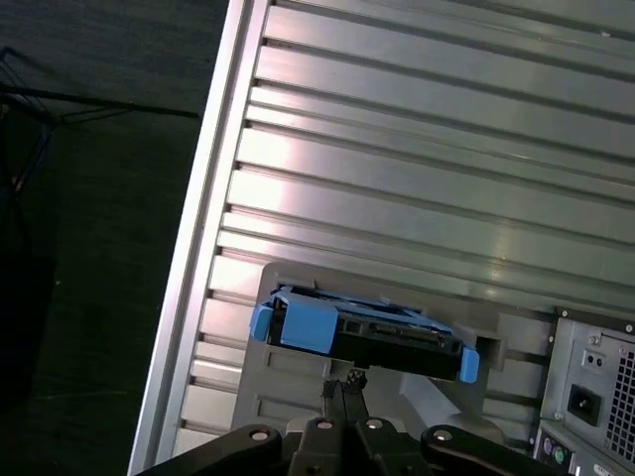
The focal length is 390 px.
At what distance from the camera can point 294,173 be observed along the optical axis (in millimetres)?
358

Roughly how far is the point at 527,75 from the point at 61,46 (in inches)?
53.04

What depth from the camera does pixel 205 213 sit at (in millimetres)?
361

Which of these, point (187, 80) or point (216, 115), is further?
point (187, 80)

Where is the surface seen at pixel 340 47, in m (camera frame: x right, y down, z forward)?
(0.021, -0.181, 0.361)

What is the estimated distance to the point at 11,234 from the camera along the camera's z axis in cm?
113.2

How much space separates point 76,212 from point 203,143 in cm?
100.6

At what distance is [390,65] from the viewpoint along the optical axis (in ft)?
1.185

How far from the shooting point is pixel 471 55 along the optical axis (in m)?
0.362

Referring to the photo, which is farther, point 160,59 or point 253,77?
point 160,59

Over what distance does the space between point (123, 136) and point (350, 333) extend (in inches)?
46.81

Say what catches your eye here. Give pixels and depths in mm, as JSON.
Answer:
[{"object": "disk", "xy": [368, 332], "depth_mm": 202}]

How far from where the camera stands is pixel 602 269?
1.183 ft

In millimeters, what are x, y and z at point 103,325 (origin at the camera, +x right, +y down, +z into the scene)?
(-625, 243, 1138)

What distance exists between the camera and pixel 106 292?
114.3 cm

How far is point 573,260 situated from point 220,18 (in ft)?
3.920

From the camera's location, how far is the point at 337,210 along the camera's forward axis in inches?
14.05

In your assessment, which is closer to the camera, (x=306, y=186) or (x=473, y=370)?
(x=473, y=370)
